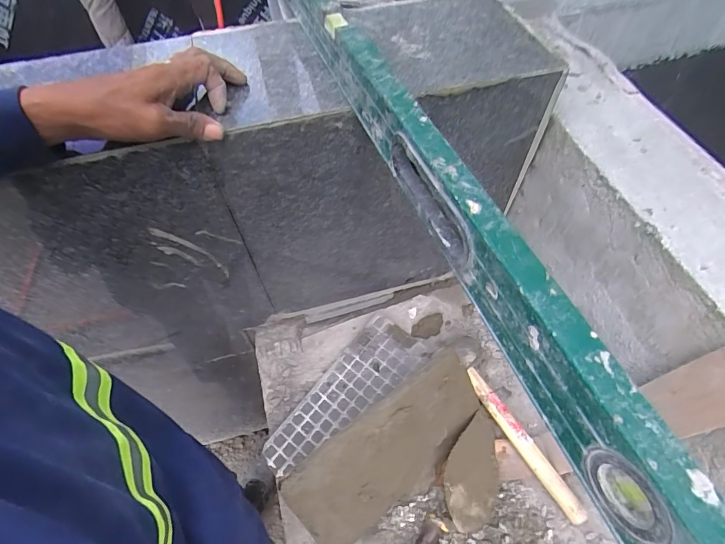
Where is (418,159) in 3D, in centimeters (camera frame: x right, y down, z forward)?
(4.1, -8.2, 29.1)

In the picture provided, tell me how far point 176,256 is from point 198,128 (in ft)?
0.66

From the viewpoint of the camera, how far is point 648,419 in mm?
180

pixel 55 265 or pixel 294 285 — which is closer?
pixel 55 265

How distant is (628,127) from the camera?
1.634 feet

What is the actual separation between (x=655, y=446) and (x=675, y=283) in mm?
291

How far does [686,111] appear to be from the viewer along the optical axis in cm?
98.7

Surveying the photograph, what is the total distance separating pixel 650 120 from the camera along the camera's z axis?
50.8 centimetres

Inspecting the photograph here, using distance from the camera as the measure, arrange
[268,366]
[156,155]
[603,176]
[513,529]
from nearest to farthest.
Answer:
[156,155] < [603,176] < [513,529] < [268,366]

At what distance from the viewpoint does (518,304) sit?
226 mm

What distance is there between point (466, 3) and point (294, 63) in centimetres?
28.2

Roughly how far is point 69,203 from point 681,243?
2.040 feet

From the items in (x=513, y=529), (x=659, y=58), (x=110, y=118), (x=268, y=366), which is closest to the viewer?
(x=110, y=118)

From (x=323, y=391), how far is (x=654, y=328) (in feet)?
1.50

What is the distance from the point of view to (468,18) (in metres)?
0.53

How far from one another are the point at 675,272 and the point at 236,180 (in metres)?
0.46

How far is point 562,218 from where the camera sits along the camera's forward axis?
21.23 inches

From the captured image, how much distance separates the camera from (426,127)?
296 millimetres

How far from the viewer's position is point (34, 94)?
308mm

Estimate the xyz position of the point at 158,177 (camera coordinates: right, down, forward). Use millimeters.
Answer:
(-215, -99, 407)

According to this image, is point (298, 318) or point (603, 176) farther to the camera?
point (298, 318)

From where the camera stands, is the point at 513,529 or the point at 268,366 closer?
the point at 513,529

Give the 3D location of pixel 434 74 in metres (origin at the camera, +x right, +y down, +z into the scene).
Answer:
(0.081, -0.223, 0.451)
